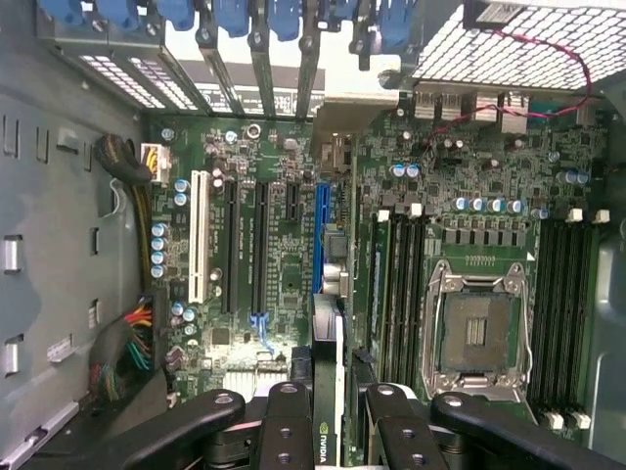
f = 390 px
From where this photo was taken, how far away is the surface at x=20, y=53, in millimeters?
Approximately 140 mm.
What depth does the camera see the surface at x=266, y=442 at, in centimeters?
Approximately 8.0 cm.
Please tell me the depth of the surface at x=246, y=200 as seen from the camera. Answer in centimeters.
Approximately 26.3 cm.
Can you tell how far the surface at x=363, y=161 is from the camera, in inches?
Approximately 10.5 in.
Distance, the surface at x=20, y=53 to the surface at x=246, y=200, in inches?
Approximately 5.7 in.
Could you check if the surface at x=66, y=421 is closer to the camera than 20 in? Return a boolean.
True
